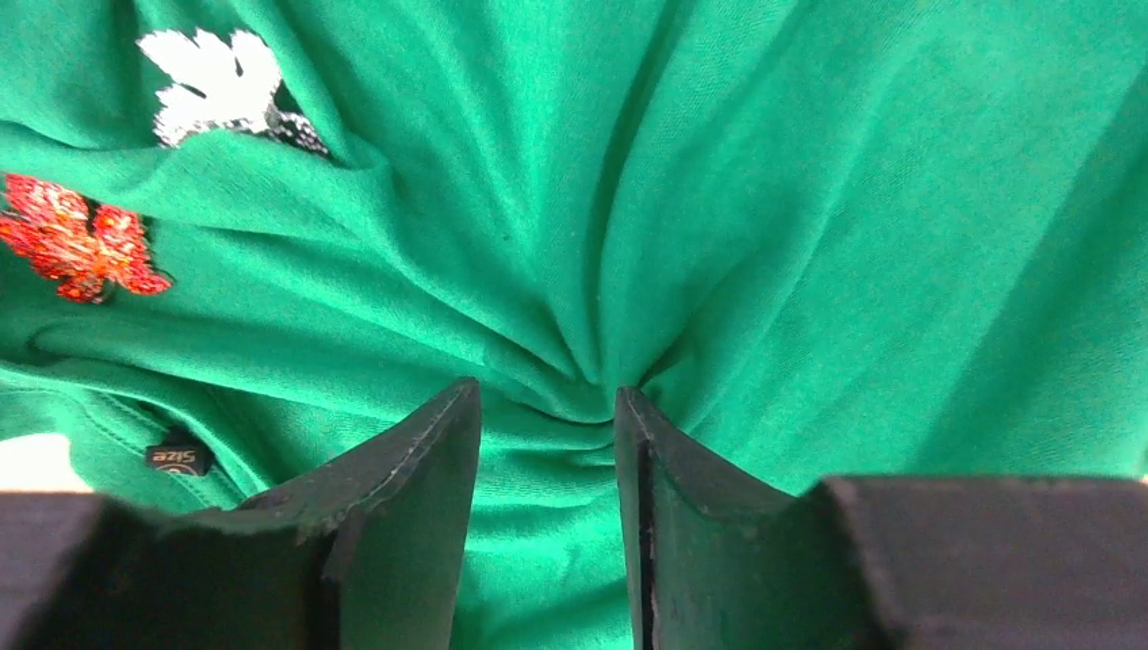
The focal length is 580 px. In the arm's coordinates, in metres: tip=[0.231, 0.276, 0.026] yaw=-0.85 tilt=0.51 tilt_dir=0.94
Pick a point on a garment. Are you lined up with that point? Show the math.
Garment: pixel (779, 210)
Going straight down, the gripper lands at: (550, 374)
Error right in the image: about 0.054 m
Error up in the image: about 0.046 m
Image right, in the arm's axes = (cos(yaw), sin(yaw)) = (cos(-0.85), sin(-0.85)) = (0.660, -0.751)
Image up, in the arm's axes = (-sin(yaw), cos(yaw)) = (0.751, 0.660)
Move = error right * image right + error up * image up = 0.054 * (0.660, -0.751) + 0.046 * (0.751, 0.660) = (0.070, -0.010) m
New position = tip + move = (0.231, 0.276) + (0.070, -0.010) = (0.301, 0.266) m
Length of the move = sqrt(0.070^2 + (-0.010)^2) = 0.071 m
Lined up (within 0.02 m)? 0.071 >= 0.02, so no
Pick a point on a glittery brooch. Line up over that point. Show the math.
Glittery brooch: pixel (85, 251)
Going straight down, the gripper lands at: (550, 374)
Error right in the image: about -0.132 m
Error up in the image: about 0.032 m
Image right, in the arm's axes = (cos(yaw), sin(yaw)) = (cos(-0.85), sin(-0.85)) = (0.660, -0.751)
Image up, in the arm's axes = (-sin(yaw), cos(yaw)) = (0.751, 0.660)
Move = error right * image right + error up * image up = -0.132 * (0.660, -0.751) + 0.032 * (0.751, 0.660) = (-0.063, 0.120) m
New position = tip + move = (0.231, 0.276) + (-0.063, 0.120) = (0.168, 0.396) m
Length of the move = sqrt((-0.063)^2 + 0.120^2) = 0.136 m
Lined up before the move (within 0.02 m)? 0.136 >= 0.02, so no
